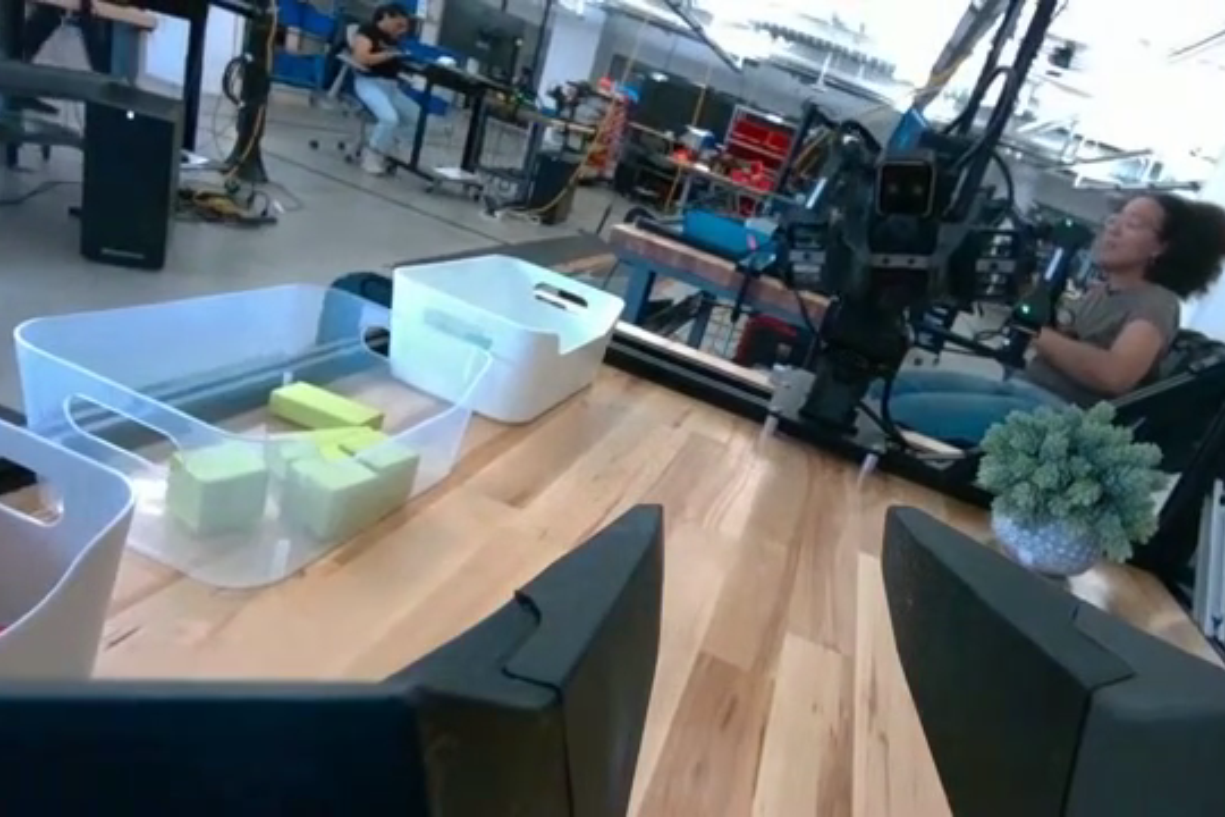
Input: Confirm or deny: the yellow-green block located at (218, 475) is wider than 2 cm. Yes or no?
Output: Yes.
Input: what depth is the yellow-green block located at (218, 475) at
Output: 29.1 cm.
